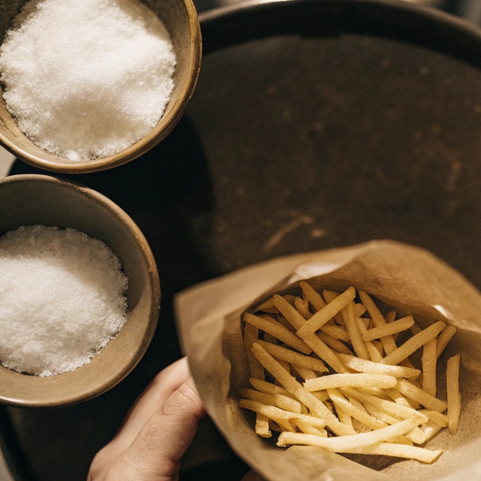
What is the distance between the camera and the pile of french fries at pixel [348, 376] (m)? ~0.379 m
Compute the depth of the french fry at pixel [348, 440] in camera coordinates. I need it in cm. ~36.9 cm
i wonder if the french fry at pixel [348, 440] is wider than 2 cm no
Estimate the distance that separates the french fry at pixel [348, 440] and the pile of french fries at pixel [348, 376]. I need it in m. ~0.035 m
